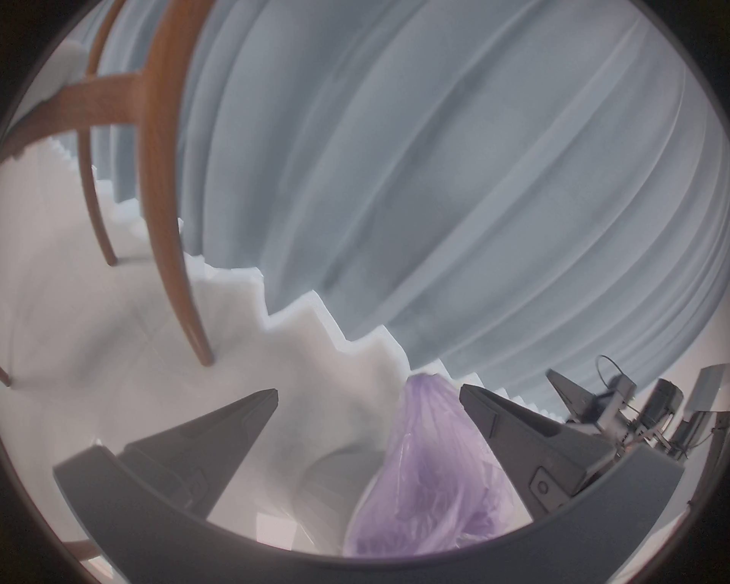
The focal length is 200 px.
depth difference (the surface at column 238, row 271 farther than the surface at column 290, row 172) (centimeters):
12.7
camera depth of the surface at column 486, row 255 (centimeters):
35.0
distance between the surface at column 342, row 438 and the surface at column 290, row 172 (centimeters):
51.2
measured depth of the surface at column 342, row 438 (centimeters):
33.9
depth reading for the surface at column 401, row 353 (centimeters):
54.3
